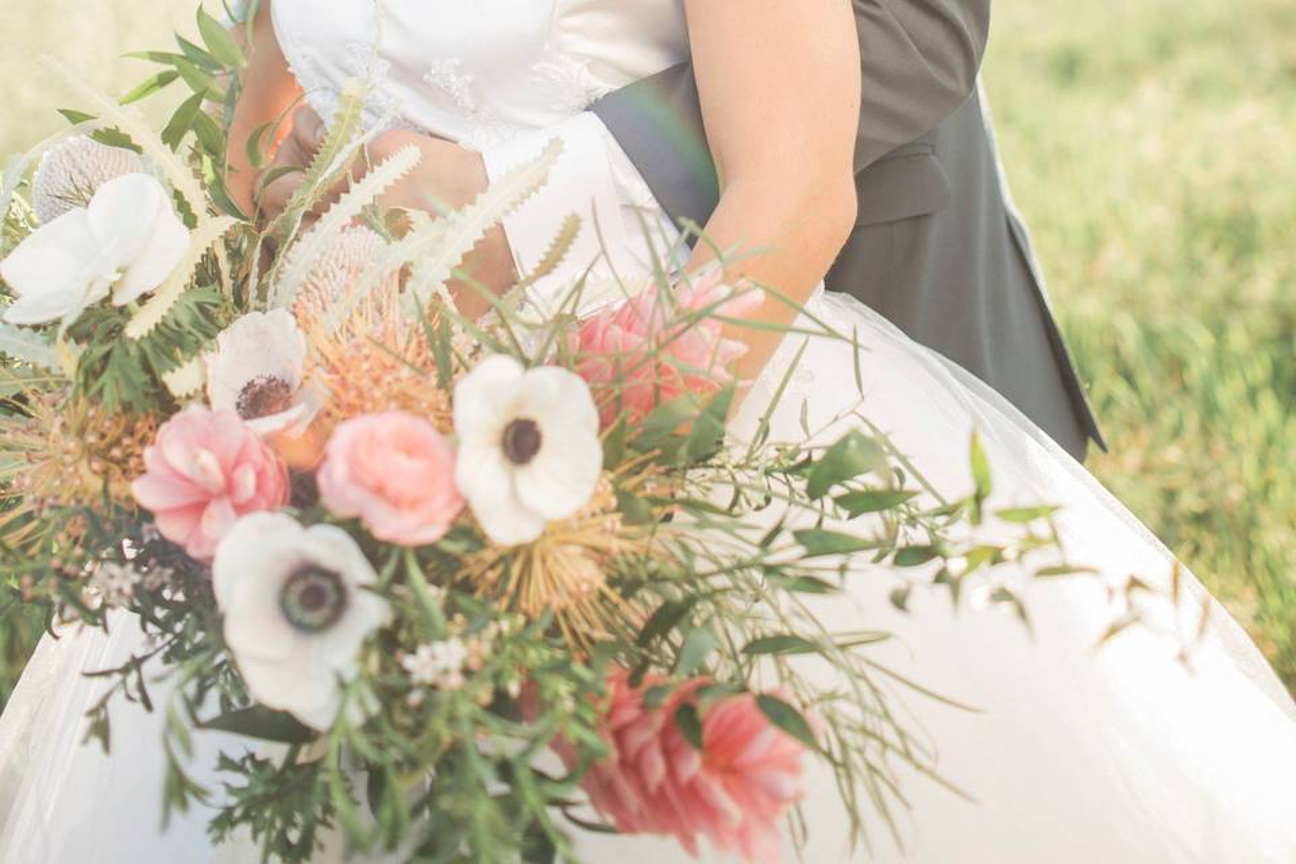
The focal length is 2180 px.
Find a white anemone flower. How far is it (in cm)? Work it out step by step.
Pixel: (296, 610)
Edges: (272, 513), (323, 729)
Size in the image = sqrt((323 - 272)^2 + (729 - 513)^2) = 222 px
Real size ≈ 9.1 cm
Depth = focal length * real size / size in the image = 2180 * 9.1 / 222 = 89.4 cm
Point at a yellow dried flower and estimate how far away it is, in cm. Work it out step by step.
Pixel: (569, 571)
Edges: (478, 594), (663, 547)
Size in the image = sqrt((663 - 478)^2 + (594 - 547)^2) = 191 px
Real size ≈ 8.4 cm
Depth = focal length * real size / size in the image = 2180 * 8.4 / 191 = 95.9 cm
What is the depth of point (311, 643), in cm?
89.4
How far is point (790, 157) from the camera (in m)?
1.20
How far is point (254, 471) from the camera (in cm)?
93.8
